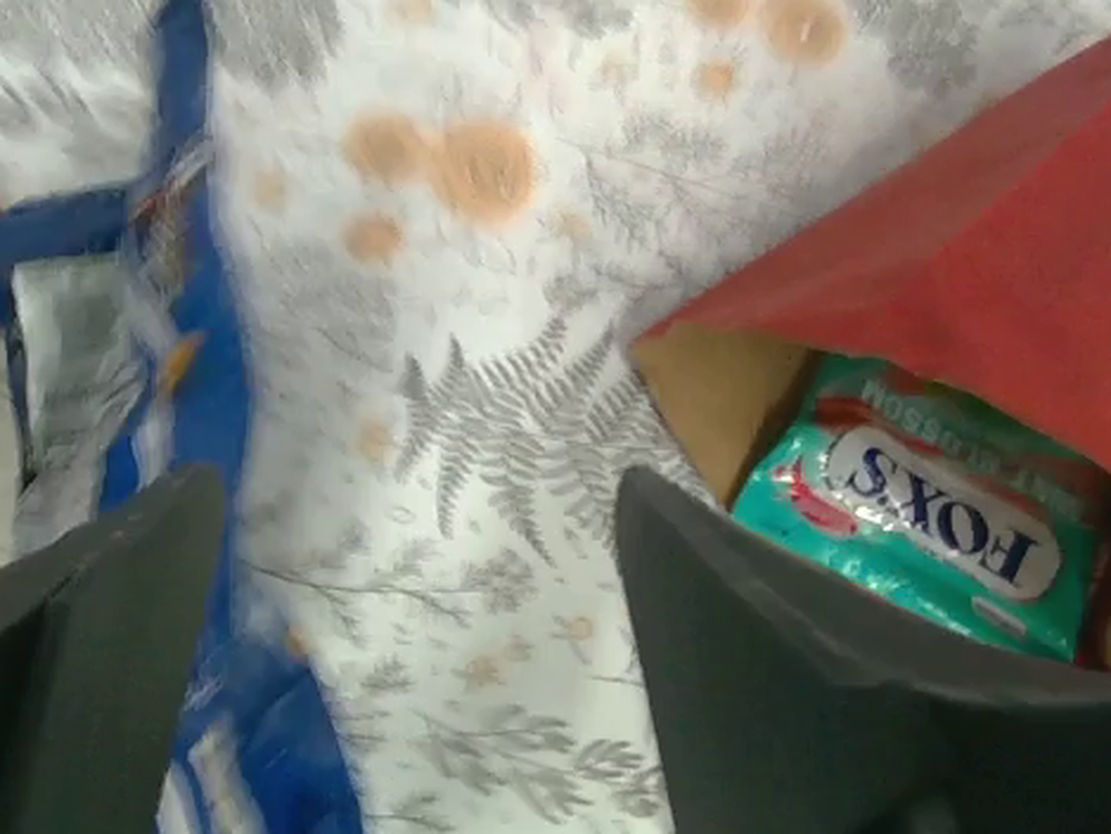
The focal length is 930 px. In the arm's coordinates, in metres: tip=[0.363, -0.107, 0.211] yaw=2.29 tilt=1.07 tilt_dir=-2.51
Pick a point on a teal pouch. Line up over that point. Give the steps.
Teal pouch: pixel (913, 489)
Going straight down, the gripper lands at: (334, 520)
Error right in the image ≈ 0.217 m
Error up in the image ≈ 0.011 m
Image right, in the arm's axes = (cos(yaw), sin(yaw)) = (cos(2.29), sin(2.29)) = (-0.659, 0.752)
Image up, in the arm's axes = (-sin(yaw), cos(yaw)) = (-0.752, -0.659)
Move = error right * image right + error up * image up = 0.217 * (-0.659, 0.752) + 0.011 * (-0.752, -0.659) = (-0.151, 0.156) m
Goal = tip + move = (0.363, -0.107) + (-0.151, 0.156) = (0.212, 0.049) m
Length of the move = sqrt((-0.151)^2 + 0.156^2) = 0.217 m
Lined up before the move (within 0.02 m)? 0.217 >= 0.02, so no
